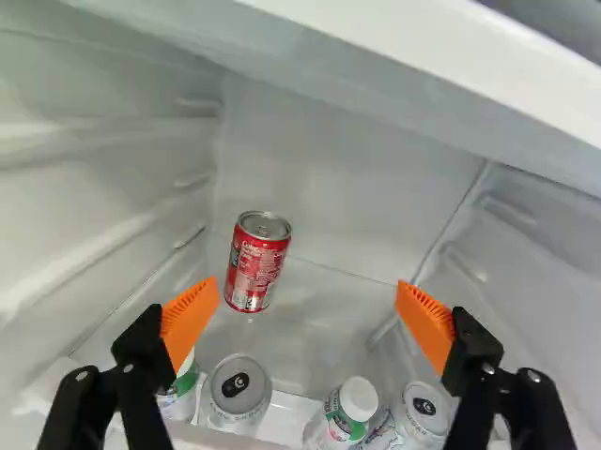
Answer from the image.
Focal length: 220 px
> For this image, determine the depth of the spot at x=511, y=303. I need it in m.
Estimated at 0.241 metres.
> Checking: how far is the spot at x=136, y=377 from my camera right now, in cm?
9.7 centimetres from the camera.
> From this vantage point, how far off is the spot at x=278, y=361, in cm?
Around 39.0 centimetres.
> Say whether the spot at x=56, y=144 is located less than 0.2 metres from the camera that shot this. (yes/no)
Yes
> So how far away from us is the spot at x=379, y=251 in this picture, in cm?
37.9 centimetres or so.
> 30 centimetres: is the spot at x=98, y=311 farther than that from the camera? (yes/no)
No
